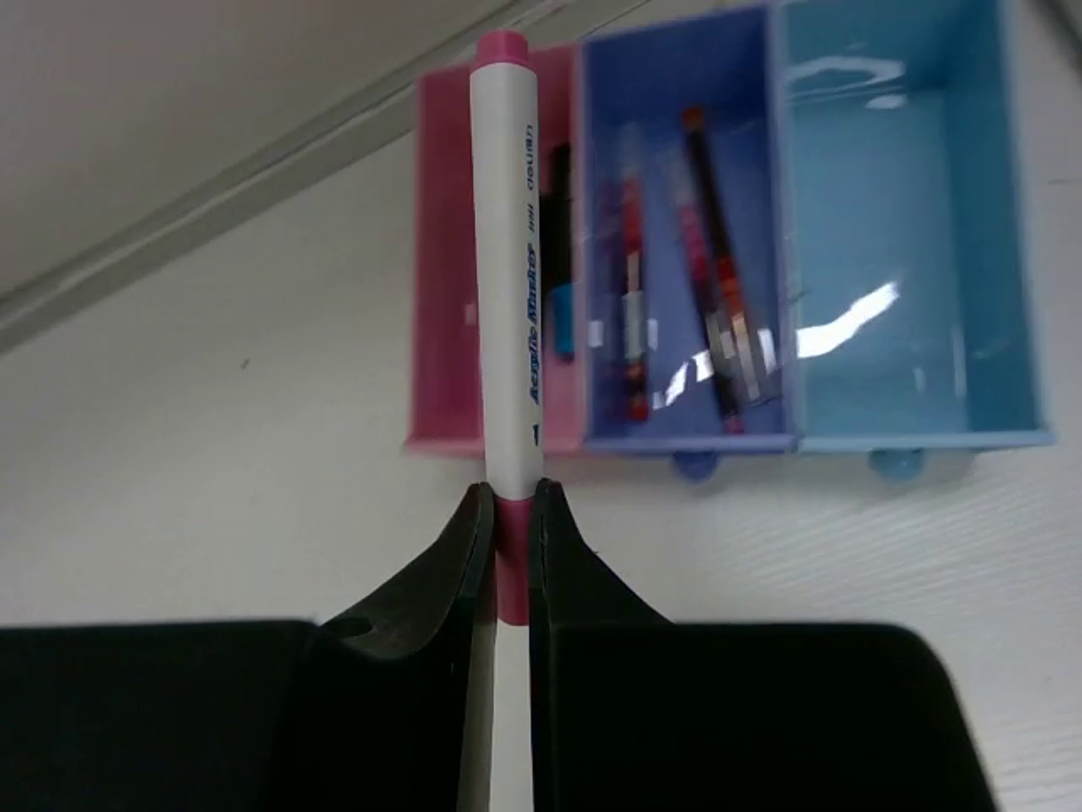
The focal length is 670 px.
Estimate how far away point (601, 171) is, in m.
0.279
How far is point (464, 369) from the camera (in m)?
0.314
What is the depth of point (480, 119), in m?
0.132
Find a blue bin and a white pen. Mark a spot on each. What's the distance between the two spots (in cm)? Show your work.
Blue bin: pixel (863, 117), depth ≈ 29.0 cm
White pen: pixel (501, 80), depth ≈ 12.9 cm
Offset in the image plane ≈ 16.1 cm
Depth offset = 29.0 - 12.9 = 16.1 cm
Straight-line distance = √(offset in the image plane² + depth offset²) = √(16.1² + 16.1²) = 22.8 cm
